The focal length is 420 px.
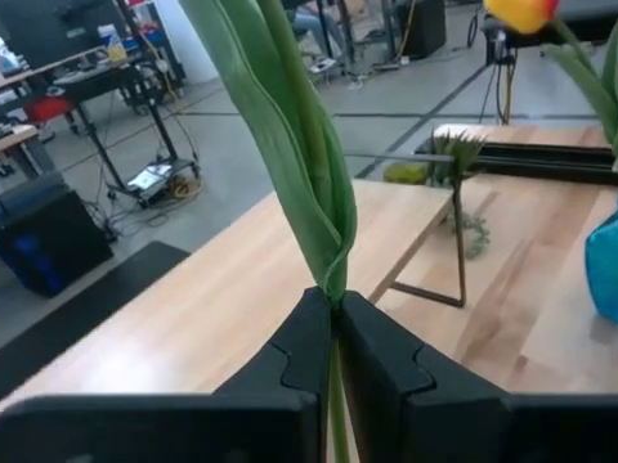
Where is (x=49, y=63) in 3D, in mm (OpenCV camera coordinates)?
(-1821, -1179, 2851)

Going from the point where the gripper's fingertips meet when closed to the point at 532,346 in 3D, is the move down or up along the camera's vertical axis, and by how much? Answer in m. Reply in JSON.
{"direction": "down", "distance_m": 0.098}

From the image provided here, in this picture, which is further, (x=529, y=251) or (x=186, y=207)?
(x=186, y=207)

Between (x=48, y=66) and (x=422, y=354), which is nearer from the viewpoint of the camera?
(x=422, y=354)

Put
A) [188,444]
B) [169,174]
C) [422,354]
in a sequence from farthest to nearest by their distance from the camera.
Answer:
[169,174], [422,354], [188,444]

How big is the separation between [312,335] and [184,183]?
3082 mm

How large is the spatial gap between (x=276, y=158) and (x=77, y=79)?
3220 mm

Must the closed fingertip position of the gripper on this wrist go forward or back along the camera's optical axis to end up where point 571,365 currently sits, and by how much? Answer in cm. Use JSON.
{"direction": "forward", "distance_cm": 29.1}

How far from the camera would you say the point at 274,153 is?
9.9cm

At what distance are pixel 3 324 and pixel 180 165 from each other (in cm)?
157.6

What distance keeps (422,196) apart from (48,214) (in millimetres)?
2358

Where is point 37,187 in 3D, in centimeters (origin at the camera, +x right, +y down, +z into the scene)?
(-152.7, -25.0, 228.4)

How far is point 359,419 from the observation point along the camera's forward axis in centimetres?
8.2

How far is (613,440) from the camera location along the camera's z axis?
0.119 ft

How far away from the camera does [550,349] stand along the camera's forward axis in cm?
42.2

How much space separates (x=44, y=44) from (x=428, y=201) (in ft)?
10.937

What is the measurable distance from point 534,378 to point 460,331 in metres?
0.088

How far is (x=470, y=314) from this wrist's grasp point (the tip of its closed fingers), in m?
0.422

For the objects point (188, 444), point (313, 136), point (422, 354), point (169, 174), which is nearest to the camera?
point (188, 444)

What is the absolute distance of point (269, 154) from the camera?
0.100m

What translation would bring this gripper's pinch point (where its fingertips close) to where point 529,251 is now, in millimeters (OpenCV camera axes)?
(281, 6, 441)

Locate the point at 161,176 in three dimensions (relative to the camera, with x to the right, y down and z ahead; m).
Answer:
(-1.084, -0.402, 3.028)

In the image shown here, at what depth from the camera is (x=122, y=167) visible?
344.0 centimetres

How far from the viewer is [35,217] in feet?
7.094

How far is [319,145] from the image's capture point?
0.322 feet

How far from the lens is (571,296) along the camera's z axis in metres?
0.471
